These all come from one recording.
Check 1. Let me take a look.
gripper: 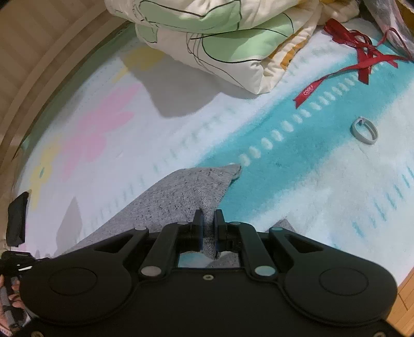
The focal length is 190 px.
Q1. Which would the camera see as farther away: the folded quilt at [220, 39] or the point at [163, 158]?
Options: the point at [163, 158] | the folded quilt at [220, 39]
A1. the point at [163, 158]

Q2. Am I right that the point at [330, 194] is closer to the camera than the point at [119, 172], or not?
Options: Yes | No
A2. Yes

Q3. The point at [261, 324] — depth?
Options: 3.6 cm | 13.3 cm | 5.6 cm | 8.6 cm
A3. 3.6 cm

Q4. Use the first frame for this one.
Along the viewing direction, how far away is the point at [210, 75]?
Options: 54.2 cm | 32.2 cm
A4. 32.2 cm

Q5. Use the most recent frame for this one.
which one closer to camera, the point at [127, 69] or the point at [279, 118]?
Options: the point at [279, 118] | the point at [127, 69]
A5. the point at [279, 118]

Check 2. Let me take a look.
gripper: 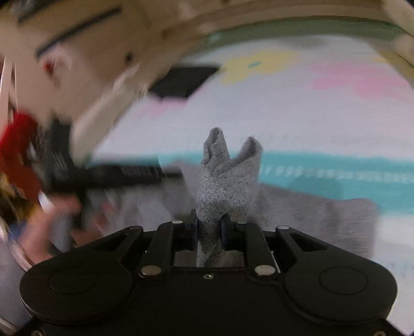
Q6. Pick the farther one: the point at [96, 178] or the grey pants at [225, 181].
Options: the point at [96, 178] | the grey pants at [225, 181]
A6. the point at [96, 178]

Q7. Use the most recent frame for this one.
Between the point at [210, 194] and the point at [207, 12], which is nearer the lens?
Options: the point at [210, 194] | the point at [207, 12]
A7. the point at [210, 194]

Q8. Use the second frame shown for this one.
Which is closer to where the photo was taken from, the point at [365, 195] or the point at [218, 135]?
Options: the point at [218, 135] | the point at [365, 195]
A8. the point at [218, 135]

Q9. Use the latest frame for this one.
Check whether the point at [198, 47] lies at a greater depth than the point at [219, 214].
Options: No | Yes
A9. Yes

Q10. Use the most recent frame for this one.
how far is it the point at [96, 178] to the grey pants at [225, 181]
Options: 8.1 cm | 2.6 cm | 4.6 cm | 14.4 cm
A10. 14.4 cm

